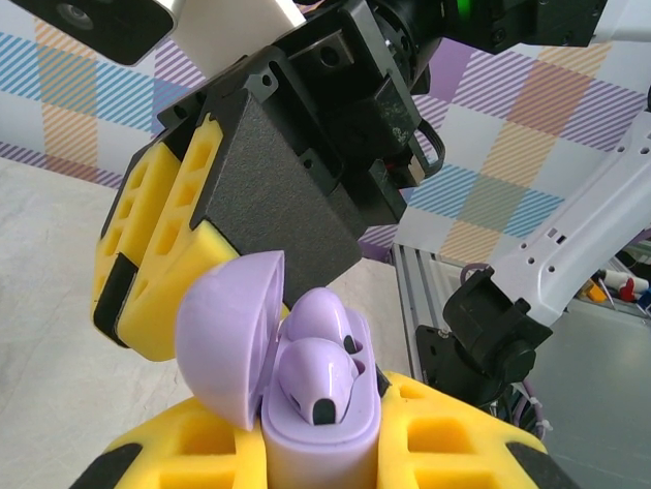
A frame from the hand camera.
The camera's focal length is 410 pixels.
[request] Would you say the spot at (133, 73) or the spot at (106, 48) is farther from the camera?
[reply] The spot at (133, 73), by depth.
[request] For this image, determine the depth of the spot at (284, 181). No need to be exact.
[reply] Maybe 10 centimeters.
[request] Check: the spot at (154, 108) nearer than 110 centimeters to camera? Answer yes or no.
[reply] Yes
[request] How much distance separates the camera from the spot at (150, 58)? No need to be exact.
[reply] Close to 60 centimeters.
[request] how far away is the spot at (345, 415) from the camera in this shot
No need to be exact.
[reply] It's roughly 6 centimeters from the lens.
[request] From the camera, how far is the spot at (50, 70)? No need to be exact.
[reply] About 61 centimeters from the camera.
